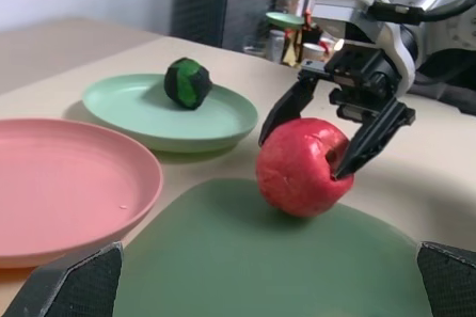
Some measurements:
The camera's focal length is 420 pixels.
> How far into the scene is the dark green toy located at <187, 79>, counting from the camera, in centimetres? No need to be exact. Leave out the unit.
48
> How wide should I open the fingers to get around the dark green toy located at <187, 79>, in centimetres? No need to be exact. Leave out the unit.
5
